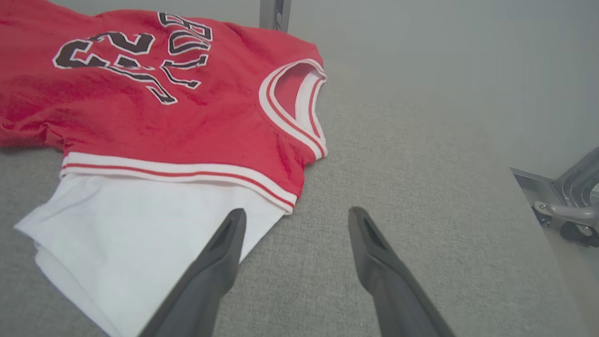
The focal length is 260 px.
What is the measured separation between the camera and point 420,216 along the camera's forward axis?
0.673ft

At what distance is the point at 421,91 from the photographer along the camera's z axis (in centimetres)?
36.0

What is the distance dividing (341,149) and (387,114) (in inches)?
3.88

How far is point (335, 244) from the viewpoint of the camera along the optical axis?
0.170 metres

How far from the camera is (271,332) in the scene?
128 mm

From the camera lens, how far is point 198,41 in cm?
26.4

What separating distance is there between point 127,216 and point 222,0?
618 mm

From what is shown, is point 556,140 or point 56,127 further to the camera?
point 556,140

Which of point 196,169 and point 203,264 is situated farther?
point 196,169

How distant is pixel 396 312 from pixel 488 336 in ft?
0.480

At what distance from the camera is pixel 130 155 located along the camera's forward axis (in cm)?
17.6

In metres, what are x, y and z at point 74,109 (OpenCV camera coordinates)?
(-0.169, -0.044, 0.183)

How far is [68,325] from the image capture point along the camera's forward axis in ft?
0.375

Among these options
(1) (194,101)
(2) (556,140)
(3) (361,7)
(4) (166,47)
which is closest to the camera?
(1) (194,101)

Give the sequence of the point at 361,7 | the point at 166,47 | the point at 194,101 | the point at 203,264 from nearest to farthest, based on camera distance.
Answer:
the point at 203,264 → the point at 194,101 → the point at 166,47 → the point at 361,7

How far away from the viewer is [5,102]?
0.576 ft

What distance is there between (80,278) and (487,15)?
29.96 inches

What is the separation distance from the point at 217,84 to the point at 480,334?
0.280 metres

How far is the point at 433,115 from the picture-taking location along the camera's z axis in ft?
1.041

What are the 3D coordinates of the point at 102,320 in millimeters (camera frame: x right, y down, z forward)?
(-97, 75, 118)

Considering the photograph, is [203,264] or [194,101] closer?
[203,264]

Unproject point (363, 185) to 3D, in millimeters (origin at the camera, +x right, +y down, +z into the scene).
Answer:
(52, 14, 212)

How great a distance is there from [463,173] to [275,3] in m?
0.564
